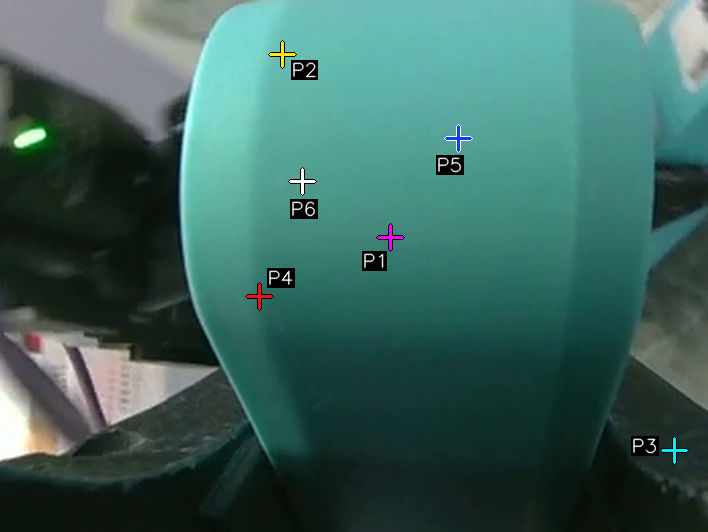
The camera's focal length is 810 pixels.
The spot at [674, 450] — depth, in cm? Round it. 8
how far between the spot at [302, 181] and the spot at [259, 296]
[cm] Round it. 1
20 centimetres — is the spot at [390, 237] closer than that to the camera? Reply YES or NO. YES
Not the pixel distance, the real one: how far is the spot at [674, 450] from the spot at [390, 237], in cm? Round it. 4
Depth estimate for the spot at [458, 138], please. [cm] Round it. 6
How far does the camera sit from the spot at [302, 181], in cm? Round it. 7
